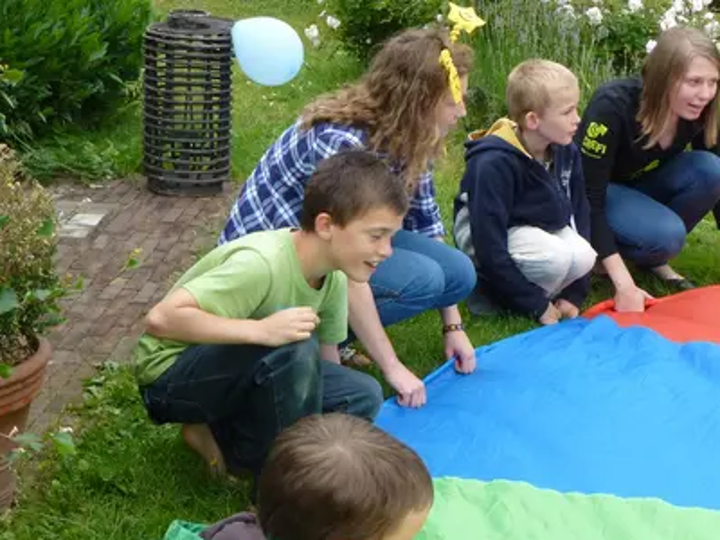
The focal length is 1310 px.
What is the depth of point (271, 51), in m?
5.15
